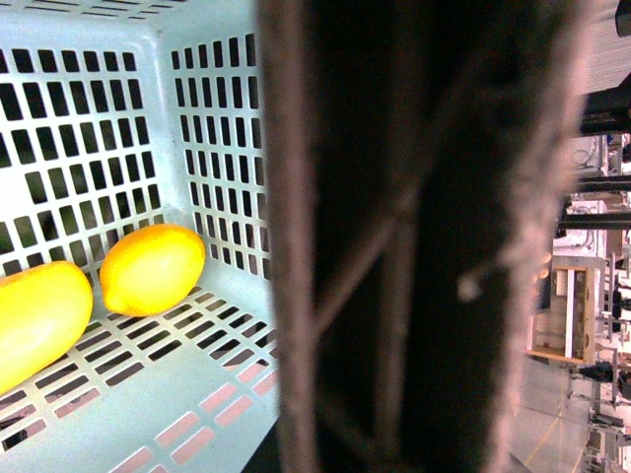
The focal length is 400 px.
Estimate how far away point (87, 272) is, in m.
0.299
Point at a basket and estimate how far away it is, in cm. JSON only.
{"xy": [188, 394], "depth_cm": 25.6}
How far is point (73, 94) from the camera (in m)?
0.263
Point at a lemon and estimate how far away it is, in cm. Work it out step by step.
Location: (153, 267)
Endpoints: (99, 279), (205, 261)
Size in pixels = √((205 − 99)² + (279 − 261)²) = 108 px
True size ≈ 7.7 cm
Depth = focal length × true size / size in pixels = 400 × 7.7 / 108 = 28.5 cm
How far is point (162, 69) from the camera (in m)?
0.298
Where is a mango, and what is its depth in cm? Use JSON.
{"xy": [34, 319], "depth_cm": 23.7}
